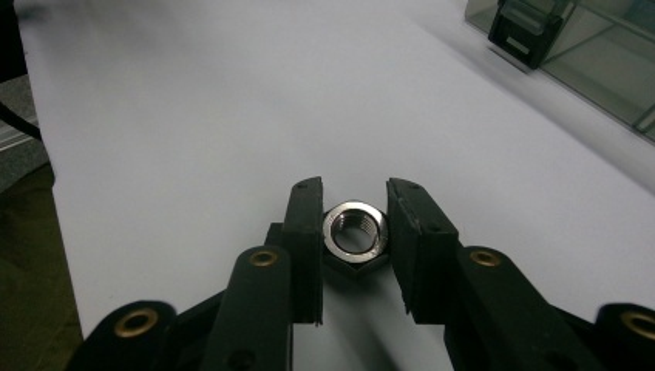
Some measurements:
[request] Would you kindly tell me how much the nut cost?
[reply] I can't tell from the photo
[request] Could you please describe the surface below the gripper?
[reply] It is a plain, white, flat surface.
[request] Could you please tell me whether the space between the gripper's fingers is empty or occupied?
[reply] Occupied, by a metal nut
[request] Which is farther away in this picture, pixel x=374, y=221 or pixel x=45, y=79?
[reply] Pixel x=45, y=79.
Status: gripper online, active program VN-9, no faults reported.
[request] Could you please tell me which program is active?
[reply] VN-9
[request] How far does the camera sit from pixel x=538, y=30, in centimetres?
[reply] ~13.5 centimeters.
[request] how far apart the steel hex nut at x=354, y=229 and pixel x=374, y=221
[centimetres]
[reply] ~0.9 centimeters.
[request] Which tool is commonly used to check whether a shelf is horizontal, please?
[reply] A spirit level
